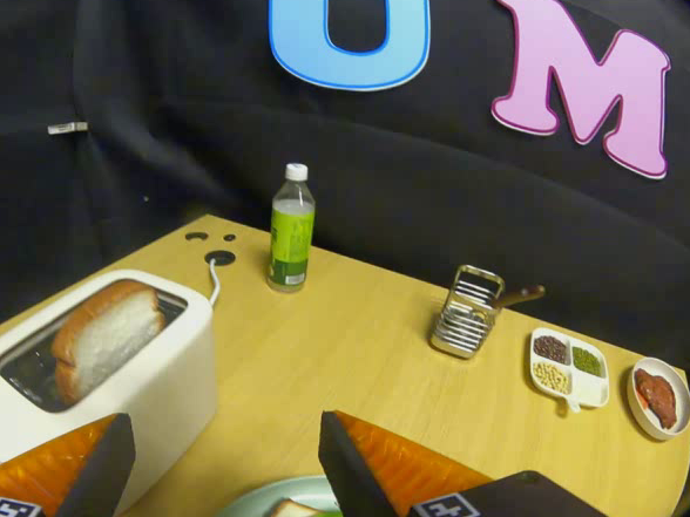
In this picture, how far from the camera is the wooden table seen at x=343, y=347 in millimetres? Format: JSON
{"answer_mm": 497}
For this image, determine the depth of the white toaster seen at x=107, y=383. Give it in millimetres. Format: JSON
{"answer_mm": 180}
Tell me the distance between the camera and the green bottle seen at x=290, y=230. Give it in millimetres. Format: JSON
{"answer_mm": 540}
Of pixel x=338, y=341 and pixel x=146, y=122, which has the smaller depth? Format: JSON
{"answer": "pixel x=338, y=341"}
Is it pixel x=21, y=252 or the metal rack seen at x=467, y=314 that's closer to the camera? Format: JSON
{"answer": "metal rack seen at x=467, y=314"}
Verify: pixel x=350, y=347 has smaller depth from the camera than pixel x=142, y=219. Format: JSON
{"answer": true}
